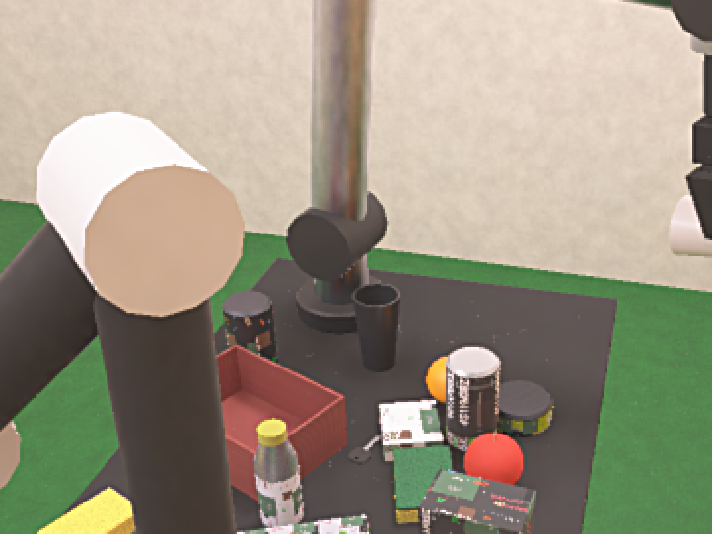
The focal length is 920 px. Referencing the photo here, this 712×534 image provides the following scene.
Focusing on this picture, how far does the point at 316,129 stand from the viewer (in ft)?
4.224

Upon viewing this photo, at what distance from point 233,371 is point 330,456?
19.7 centimetres

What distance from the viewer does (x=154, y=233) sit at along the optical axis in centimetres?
48.0

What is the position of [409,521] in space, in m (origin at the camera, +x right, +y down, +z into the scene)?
(0.061, 0.292, 1.038)

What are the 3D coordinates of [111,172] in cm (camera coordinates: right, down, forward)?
(-11.9, -4.6, 47.2)

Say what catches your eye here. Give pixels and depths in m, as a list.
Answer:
- sponge [417, 477]: 1.072 m
- cup [377, 324]: 1.262 m
- box [409, 426]: 1.154 m
- can [251, 324]: 1.240 m

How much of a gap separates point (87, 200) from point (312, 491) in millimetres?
702

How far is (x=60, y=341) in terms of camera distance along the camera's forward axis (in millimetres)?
553

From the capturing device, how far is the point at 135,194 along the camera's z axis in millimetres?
466

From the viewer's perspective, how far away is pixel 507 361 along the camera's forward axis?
1.317 metres

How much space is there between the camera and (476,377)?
3.560ft

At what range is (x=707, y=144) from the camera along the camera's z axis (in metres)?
1.021

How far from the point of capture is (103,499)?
3.489 ft
